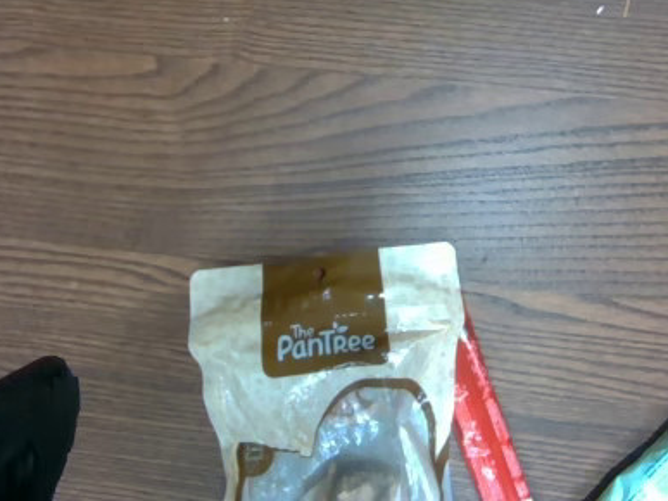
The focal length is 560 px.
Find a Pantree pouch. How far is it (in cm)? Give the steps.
Position in the image: (323, 336)
Opposite edges: (202, 372), (453, 372)
Apparent size = 453 - 202 = 251 px
Real size ≈ 14.2 cm
Distance from the camera = focal length × real size / apparent size = 560 × 14.2 / 251 = 31.7 cm
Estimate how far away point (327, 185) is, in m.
0.341
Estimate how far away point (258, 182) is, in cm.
34.2
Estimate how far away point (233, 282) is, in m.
0.327
